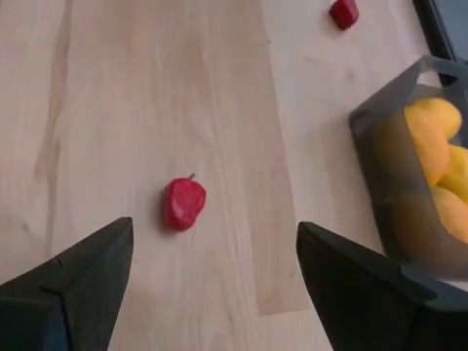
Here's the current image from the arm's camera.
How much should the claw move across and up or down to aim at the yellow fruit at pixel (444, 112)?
Right: 248 mm, up: 7 mm
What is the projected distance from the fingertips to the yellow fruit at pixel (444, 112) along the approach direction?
224 mm
